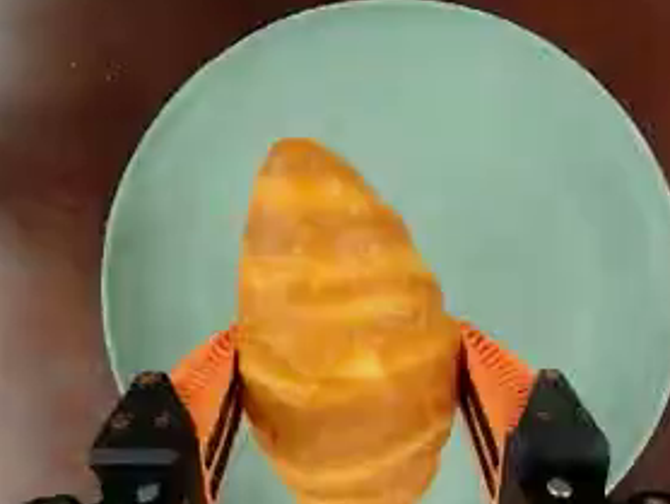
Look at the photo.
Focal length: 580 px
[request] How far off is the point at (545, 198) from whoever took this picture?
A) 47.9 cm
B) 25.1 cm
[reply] B)
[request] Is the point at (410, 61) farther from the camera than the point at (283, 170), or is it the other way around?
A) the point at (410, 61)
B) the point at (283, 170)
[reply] A)
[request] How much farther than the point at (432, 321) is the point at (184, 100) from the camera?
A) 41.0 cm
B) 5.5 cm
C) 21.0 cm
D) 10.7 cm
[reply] D)
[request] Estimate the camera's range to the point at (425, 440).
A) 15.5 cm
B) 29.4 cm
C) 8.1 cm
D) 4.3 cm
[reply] A)
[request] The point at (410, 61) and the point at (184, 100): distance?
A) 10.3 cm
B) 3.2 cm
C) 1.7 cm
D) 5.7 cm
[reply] A)
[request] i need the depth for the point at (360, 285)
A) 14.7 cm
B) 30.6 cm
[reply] A)
